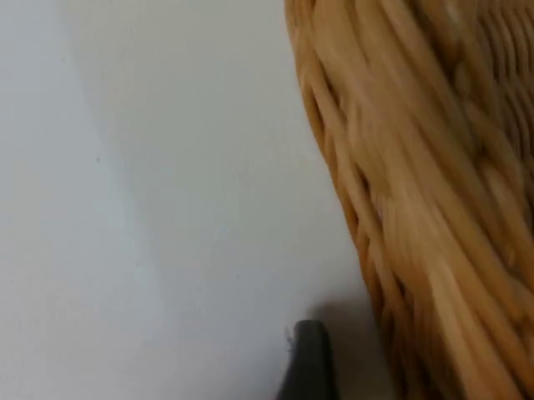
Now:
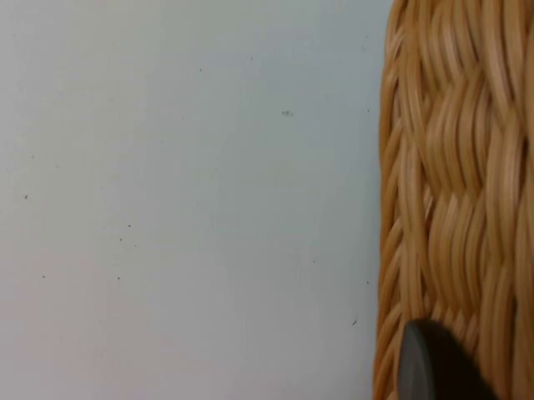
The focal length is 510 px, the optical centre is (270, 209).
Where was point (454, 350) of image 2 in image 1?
on the gripper
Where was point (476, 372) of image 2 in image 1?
on the gripper
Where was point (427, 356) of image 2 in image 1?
on the gripper
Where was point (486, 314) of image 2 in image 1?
moved
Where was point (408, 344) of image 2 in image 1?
on the gripper
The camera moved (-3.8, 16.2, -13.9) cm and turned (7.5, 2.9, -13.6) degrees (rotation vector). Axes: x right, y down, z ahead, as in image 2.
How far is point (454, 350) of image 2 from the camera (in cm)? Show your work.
Same point in image 1: it moves with the camera, so can't triangulate
Estimated depth: about 9.9 cm
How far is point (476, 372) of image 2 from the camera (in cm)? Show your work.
Same point in image 1: it moves with the camera, so can't triangulate
Estimated depth: about 9.2 cm
